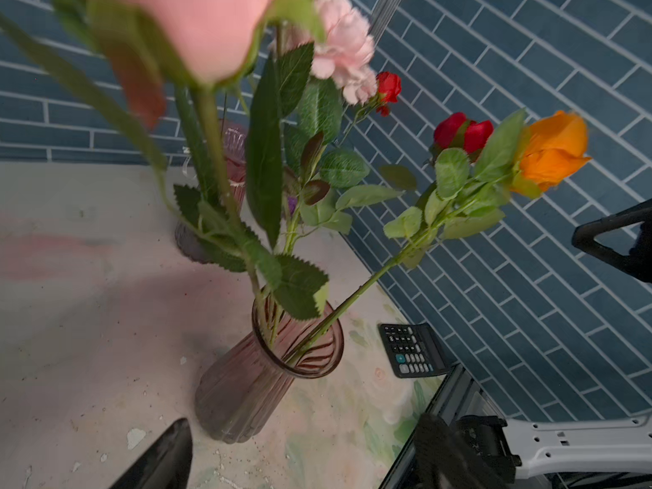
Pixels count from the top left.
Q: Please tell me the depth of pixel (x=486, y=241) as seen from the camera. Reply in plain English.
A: 27.3 in or so.
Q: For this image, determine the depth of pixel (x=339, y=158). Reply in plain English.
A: The depth is 8.7 in.
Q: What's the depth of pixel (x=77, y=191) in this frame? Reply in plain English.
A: Its depth is about 18.0 in.
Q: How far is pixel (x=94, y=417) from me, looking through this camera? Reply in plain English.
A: Estimated at 11.4 in.
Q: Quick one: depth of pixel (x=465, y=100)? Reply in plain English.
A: It's roughly 26.8 in from the lens.
